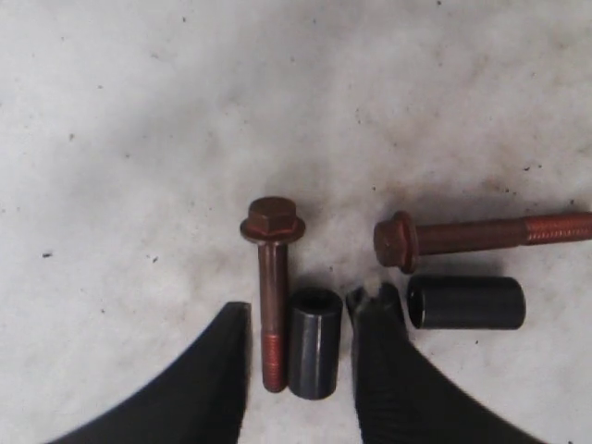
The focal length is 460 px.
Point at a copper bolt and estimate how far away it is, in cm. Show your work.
Location: (270, 306)
Edges: (272, 197), (272, 391)
Apparent size = 391 - 197 = 194 px
Physical size ≈ 6.6 cm
Distance from the camera = focal length * physical size / apparent size = 460 * 6.6 / 194 = 15.6 cm
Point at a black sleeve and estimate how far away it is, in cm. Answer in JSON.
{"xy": [314, 343], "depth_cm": 14.4}
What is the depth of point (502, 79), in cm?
13.9
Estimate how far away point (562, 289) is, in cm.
16.4
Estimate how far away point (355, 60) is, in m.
0.135
